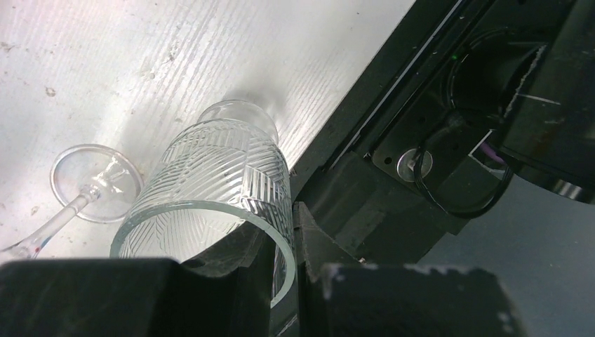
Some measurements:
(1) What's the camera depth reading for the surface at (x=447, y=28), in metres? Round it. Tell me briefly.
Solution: Looks like 0.22m.
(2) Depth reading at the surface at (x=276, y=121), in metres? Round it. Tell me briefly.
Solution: Roughly 0.23m from the viewpoint.
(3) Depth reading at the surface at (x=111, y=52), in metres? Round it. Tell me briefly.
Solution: Estimated at 0.20m.
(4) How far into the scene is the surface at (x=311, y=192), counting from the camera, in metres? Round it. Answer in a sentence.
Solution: I'd say 0.26m.
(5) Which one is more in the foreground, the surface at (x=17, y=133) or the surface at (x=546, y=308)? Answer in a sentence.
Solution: That would be the surface at (x=17, y=133).
